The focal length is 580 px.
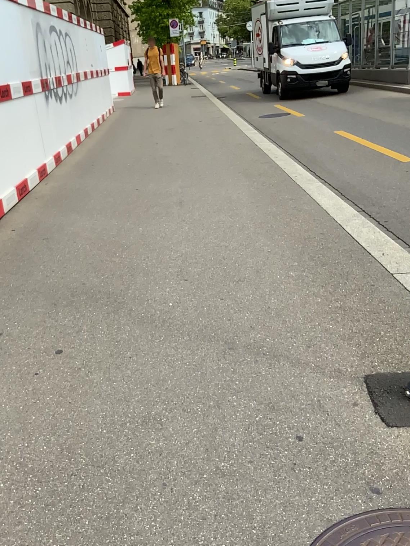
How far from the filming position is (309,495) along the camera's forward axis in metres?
1.84

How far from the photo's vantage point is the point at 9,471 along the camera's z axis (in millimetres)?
1988

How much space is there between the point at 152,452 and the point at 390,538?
2.70ft

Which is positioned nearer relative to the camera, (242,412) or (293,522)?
(293,522)

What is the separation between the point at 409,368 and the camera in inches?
100

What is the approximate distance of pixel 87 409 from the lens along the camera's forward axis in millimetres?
2316

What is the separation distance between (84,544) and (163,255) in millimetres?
2527

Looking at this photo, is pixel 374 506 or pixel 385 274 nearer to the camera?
pixel 374 506

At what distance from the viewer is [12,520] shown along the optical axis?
1.78m

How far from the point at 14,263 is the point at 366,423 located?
8.97 feet

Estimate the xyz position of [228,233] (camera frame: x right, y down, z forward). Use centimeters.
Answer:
(18, -30, 447)

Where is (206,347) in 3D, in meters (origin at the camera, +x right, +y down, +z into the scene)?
(0.01, 0.35, 2.77)

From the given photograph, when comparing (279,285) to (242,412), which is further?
(279,285)

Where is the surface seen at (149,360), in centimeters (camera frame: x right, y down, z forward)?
(-25, 40, 266)

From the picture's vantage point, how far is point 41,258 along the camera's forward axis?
4093 mm

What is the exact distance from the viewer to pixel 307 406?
2.29 m

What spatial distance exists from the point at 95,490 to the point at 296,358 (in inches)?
44.1

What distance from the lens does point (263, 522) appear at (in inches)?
68.8

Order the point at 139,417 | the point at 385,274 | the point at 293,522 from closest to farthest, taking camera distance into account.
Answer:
the point at 293,522
the point at 139,417
the point at 385,274

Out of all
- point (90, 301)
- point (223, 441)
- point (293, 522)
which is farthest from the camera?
point (90, 301)

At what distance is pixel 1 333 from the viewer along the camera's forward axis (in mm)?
2975

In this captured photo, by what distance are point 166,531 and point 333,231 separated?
3.16 m

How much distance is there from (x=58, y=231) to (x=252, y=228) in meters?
1.58
